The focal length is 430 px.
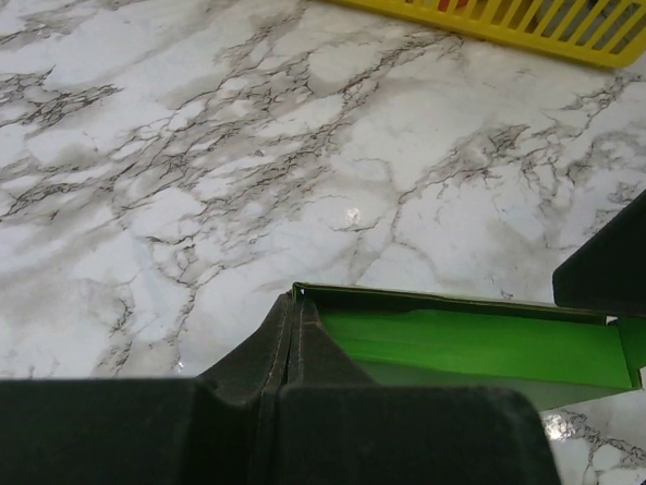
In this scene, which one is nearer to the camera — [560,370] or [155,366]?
[560,370]

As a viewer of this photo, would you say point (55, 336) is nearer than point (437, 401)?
No

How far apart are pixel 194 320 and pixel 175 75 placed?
0.655 ft

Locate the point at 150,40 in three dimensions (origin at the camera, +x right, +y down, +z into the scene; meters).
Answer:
(-0.139, -0.162, 0.343)

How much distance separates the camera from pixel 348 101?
0.327m

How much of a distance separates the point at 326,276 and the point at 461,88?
0.676ft

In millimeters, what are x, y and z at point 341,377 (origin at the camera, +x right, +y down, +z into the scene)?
(3, 25, 79)

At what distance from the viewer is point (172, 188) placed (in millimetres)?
271

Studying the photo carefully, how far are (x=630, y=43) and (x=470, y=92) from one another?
0.133 meters

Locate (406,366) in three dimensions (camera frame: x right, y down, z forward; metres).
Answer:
(0.029, 0.043, 0.147)

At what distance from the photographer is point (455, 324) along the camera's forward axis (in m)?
0.156

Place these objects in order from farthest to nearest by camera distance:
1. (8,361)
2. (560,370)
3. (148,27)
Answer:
(148,27) > (8,361) > (560,370)

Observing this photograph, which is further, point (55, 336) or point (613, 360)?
point (55, 336)

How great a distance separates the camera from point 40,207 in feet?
0.833

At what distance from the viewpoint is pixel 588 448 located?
213 mm

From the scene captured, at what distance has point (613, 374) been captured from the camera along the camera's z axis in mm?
152

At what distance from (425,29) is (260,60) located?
0.154 meters

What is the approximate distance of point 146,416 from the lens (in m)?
0.031

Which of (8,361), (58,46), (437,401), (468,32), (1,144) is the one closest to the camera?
(437,401)

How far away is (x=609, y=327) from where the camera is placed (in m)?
0.162

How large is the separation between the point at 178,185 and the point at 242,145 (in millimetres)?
53

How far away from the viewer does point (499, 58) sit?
374 millimetres

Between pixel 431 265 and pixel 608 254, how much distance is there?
0.134 metres
